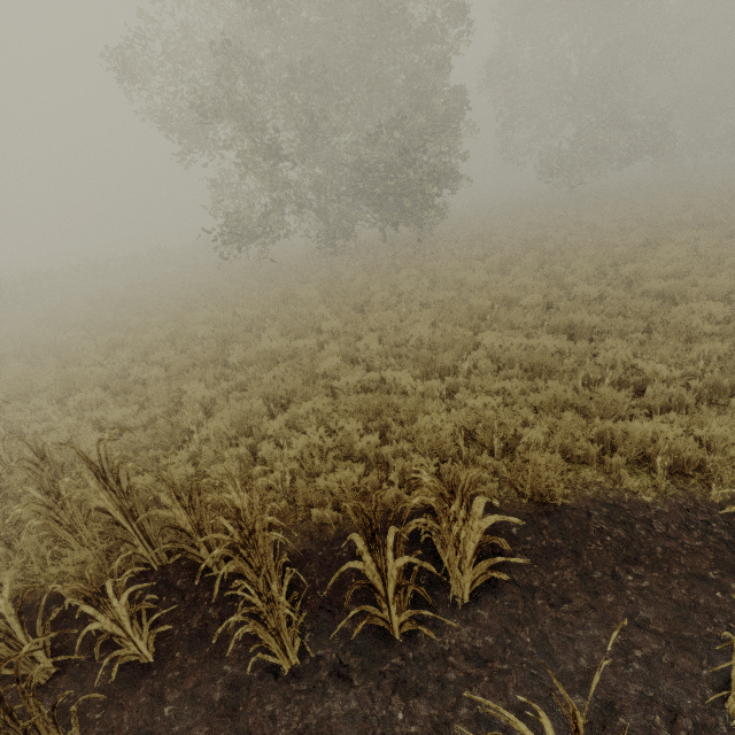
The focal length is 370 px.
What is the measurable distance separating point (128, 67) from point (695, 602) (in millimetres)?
22642

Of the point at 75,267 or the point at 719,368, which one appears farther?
the point at 75,267

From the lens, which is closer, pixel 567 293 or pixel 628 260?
pixel 567 293

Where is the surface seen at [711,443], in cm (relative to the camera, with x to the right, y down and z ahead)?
(419, 93, 447)

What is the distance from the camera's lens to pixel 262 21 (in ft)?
43.5

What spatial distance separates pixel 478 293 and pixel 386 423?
253 inches

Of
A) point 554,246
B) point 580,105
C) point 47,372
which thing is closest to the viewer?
point 47,372

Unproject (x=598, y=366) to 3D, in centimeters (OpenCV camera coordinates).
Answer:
(408, -1, 648)

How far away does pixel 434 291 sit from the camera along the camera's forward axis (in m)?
12.4

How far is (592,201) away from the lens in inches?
1005

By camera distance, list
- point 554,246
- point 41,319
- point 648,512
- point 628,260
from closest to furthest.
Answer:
point 648,512
point 628,260
point 554,246
point 41,319

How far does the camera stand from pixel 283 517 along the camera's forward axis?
4.91m

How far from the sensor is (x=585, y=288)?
954 centimetres

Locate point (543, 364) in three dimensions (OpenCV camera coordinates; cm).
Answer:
(312, -5, 650)

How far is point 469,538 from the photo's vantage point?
128 inches

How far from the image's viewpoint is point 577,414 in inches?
211

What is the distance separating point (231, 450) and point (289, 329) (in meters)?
5.96

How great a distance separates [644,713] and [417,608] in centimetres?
184

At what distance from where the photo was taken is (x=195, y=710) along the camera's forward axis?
3188mm

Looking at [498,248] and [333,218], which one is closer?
[498,248]

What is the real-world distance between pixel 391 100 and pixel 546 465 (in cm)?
1871

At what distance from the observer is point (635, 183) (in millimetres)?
31969

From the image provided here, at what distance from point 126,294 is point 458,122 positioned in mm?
18465
